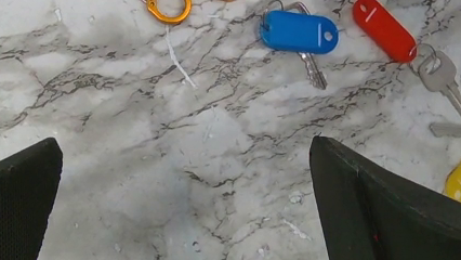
Suppose the picture is spun 180°: on which side of the blue-tagged key at (301, 31) does the red-tagged key at (384, 29) land, left or right?

Left

Swiping on a touchscreen showing this image from the red-tagged key at (384, 29) straight over to the blue-tagged key at (301, 31), would the swipe go right or left?

Left

